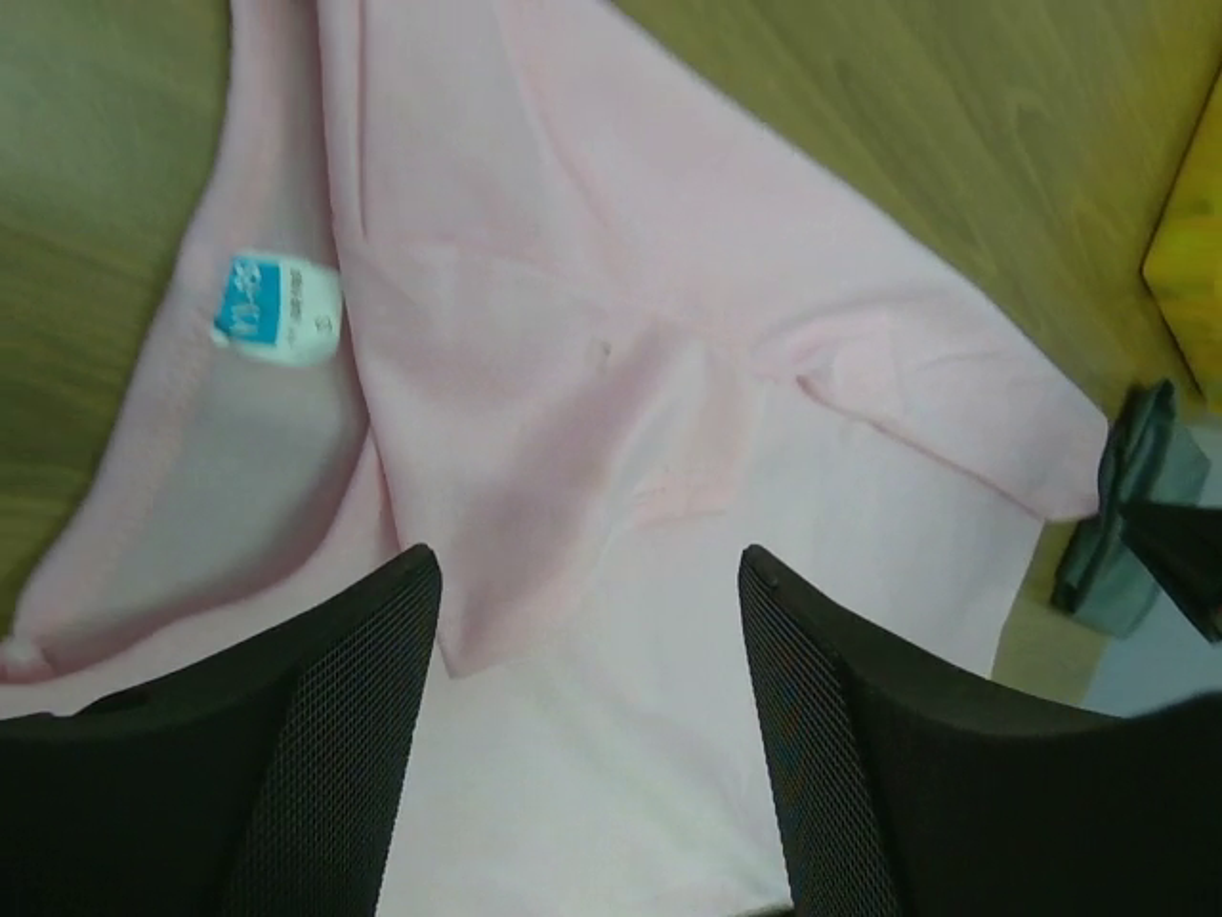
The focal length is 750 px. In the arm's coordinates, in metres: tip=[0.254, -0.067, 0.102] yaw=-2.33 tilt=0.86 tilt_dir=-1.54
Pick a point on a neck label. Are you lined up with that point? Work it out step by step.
Neck label: at (277, 310)
Spot straight below the gripper: (396, 460)
Gap right in the picture ≈ -0.028 m
Gap up in the picture ≈ 0.045 m
Picture right, in the arm's axes = (cos(yaw), sin(yaw)) = (cos(-2.33), sin(-2.33)) = (-0.688, -0.725)
Picture up, in the arm's axes = (-sin(yaw), cos(yaw)) = (0.725, -0.688)
Move = gap right × picture right + gap up × picture up = -0.028 × (-0.688, -0.725) + 0.045 × (0.725, -0.688) = (0.052, -0.011) m
Goal = tip + move = (0.254, -0.067) + (0.052, -0.011) = (0.306, -0.078) m
Distance to move = √(0.052² + (-0.011)²) = 0.053 m
Lined up (within 0.02 m)? 0.053 ≥ 0.02, so no
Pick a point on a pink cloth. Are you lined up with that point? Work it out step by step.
Pink cloth: at (631, 383)
Spot straight below the gripper: (396, 460)
Gap right in the picture ≈ 0.089 m
Gap up in the picture ≈ 0.012 m
Picture right, in the arm's axes = (cos(yaw), sin(yaw)) = (cos(-2.33), sin(-2.33)) = (-0.688, -0.725)
Picture up, in the arm's axes = (-sin(yaw), cos(yaw)) = (0.725, -0.688)
Move = gap right × picture right + gap up × picture up = 0.089 × (-0.688, -0.725) + 0.012 × (0.725, -0.688) = (-0.053, -0.073) m
Goal = tip + move = (0.254, -0.067) + (-0.053, -0.073) = (0.201, -0.140) m
Distance to move = √((-0.053)² + (-0.073)²) = 0.090 m
Lined up (within 0.02 m)? 0.090 ≥ 0.02, so no
